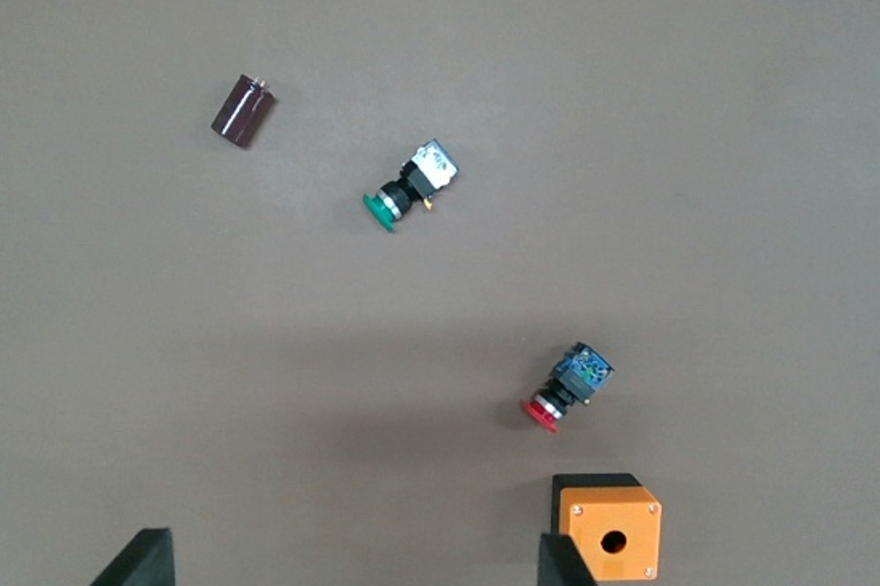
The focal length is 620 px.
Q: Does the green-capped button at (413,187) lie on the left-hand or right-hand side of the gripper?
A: right
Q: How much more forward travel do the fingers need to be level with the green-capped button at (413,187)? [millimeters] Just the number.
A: 366
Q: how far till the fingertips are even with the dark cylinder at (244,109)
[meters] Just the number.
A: 0.364
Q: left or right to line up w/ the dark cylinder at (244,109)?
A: left
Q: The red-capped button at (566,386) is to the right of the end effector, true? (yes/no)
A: yes
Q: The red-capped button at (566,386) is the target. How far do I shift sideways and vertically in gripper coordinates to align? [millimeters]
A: 157 right; 41 down
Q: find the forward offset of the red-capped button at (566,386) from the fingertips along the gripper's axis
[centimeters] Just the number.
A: 37.3
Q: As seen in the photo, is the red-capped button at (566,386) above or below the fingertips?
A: above
